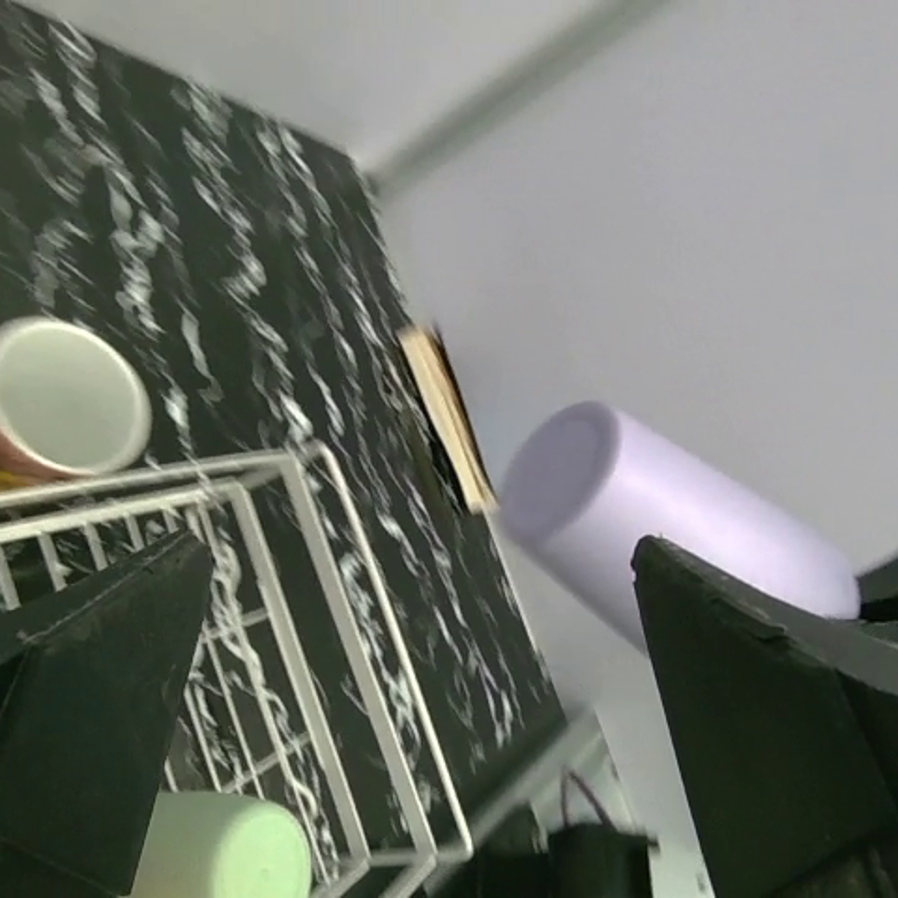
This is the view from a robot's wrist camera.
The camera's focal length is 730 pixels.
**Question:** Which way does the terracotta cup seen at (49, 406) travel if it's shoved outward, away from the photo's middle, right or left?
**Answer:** Left

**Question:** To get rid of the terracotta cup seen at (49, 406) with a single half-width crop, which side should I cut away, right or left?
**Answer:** Left

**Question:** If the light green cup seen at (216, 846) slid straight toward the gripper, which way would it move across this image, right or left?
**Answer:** Right

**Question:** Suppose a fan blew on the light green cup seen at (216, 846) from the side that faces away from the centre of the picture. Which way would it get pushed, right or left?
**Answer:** Right

